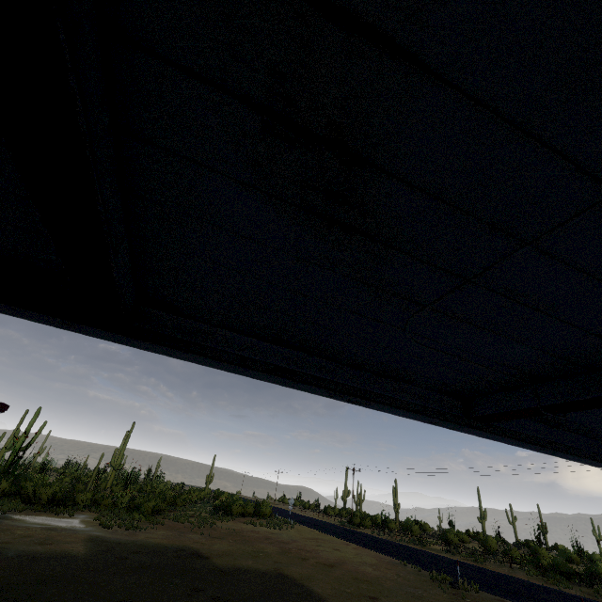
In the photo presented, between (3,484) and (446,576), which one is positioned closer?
(446,576)

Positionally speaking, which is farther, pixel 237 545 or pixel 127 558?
pixel 237 545

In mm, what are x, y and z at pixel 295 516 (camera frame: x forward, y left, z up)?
(47719, 820, -34223)

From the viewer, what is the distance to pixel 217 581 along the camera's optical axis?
38.3 feet

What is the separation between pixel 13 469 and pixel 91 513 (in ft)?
31.9

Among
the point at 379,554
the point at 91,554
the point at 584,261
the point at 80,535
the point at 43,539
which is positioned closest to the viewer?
the point at 584,261

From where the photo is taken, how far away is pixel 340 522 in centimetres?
4988

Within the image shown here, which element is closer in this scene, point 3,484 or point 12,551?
point 12,551

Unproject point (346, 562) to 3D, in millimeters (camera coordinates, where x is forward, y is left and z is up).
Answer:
(18469, -2799, -16074)

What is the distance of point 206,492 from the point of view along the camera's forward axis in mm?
57344

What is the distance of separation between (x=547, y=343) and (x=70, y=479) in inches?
2643

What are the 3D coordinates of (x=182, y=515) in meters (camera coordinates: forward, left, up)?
(27.67, 10.94, -19.76)

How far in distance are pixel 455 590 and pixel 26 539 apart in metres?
20.7

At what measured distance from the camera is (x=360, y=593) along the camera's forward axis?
42.2 feet

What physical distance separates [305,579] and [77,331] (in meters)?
16.8

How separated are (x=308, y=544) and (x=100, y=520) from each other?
15545 millimetres

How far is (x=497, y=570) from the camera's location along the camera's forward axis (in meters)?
24.0

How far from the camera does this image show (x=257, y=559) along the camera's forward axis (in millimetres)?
16391

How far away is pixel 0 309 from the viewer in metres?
2.18

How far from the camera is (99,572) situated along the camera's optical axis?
10.8 m

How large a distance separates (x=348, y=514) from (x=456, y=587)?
66.1 meters

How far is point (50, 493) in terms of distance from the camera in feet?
74.1

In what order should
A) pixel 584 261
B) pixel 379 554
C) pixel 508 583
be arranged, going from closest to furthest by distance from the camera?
pixel 584 261 → pixel 508 583 → pixel 379 554
